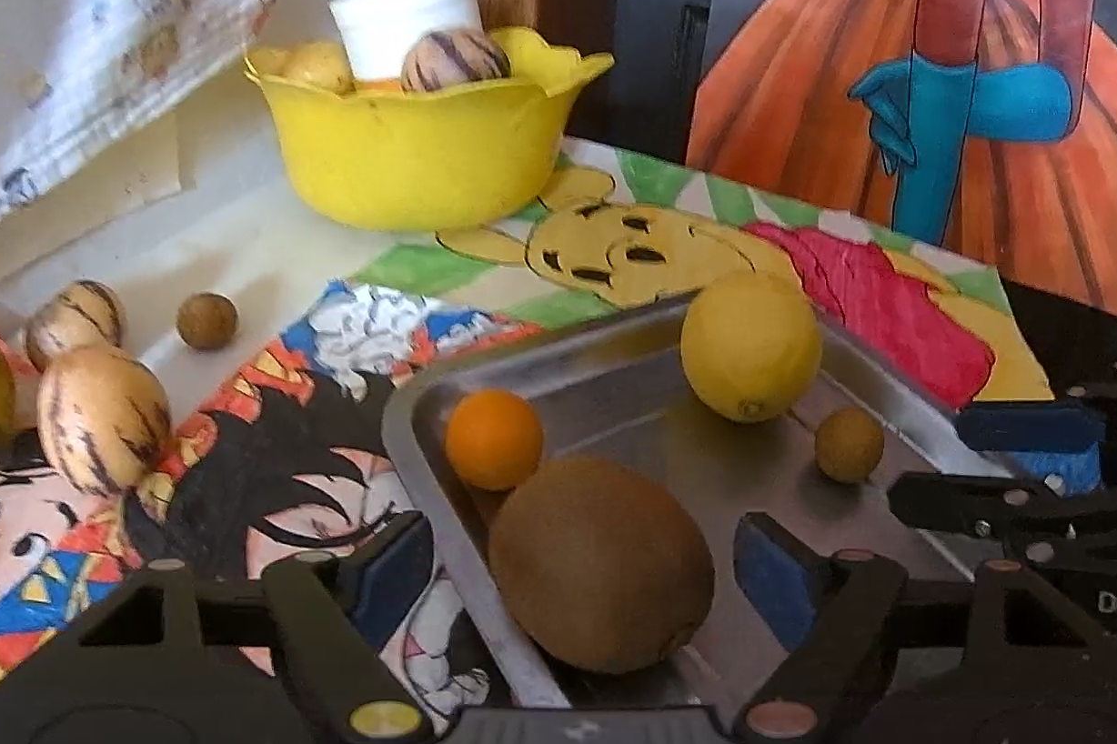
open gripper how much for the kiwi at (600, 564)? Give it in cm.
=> Looks like 5.9 centimeters.
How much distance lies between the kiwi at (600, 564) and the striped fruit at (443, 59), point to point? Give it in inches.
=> I'd say 9.5 inches.
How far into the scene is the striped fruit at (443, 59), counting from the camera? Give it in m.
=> Depth: 0.289 meters.
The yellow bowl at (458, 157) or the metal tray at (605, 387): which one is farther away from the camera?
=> I'd go with the yellow bowl.
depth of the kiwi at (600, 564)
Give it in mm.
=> I'd say 157 millimeters.
